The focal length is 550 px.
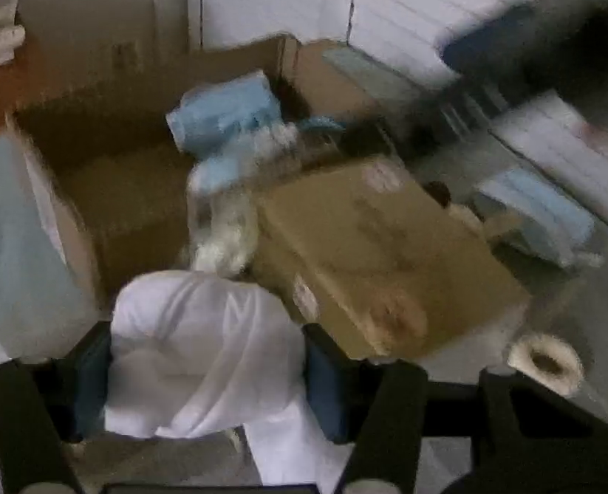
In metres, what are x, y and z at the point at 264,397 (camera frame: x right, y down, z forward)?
(-0.009, 0.036, 0.130)

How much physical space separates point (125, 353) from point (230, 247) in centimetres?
18.3

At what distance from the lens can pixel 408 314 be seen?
244 mm

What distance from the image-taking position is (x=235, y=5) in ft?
2.754

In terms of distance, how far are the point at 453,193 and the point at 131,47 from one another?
813 mm

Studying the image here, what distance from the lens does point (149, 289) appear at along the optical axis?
132 mm

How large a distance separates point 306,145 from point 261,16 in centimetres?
49.0

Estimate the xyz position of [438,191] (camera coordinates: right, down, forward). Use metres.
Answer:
(0.092, -0.036, 0.367)

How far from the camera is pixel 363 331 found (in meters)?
0.237

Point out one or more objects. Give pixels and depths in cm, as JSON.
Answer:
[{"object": "bundled white cloth", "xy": [202, 359], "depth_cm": 12.7}, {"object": "open cardboard box", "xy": [106, 182], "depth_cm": 36.1}, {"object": "tape roll", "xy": [545, 362], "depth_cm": 30.3}]

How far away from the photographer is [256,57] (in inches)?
16.25

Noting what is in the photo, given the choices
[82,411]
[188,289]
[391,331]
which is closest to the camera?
[82,411]

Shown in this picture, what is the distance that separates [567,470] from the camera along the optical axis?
6.6 cm

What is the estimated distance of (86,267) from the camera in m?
0.267

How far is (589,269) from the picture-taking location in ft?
1.196

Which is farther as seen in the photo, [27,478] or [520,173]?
[520,173]

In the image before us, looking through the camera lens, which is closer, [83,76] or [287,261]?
[287,261]

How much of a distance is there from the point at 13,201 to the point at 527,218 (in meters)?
0.352
